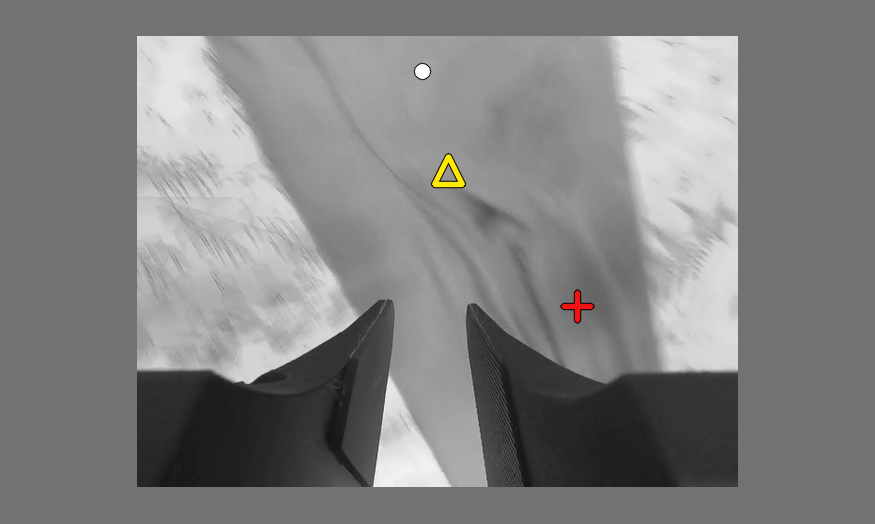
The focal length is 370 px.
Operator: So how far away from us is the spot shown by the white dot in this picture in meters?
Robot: around 0.203 m
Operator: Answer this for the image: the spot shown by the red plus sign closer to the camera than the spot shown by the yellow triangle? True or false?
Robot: false
